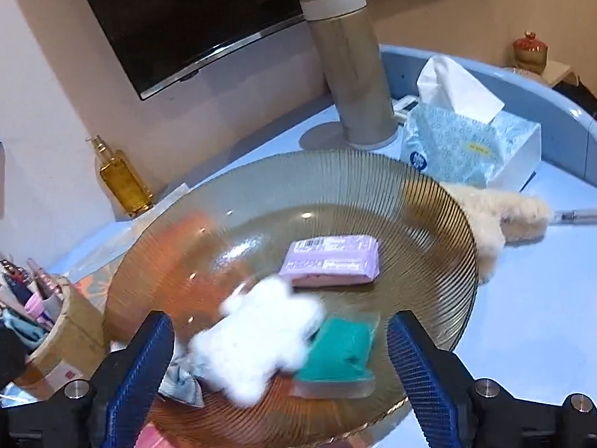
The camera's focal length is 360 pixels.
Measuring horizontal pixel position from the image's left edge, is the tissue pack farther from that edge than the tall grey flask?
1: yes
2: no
1
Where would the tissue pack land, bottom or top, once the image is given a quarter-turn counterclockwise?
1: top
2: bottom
1
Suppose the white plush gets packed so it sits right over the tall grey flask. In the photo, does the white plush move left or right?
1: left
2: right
2
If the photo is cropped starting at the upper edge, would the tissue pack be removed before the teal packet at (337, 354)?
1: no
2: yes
2
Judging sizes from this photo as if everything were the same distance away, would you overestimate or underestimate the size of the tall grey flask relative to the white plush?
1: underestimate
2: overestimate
1
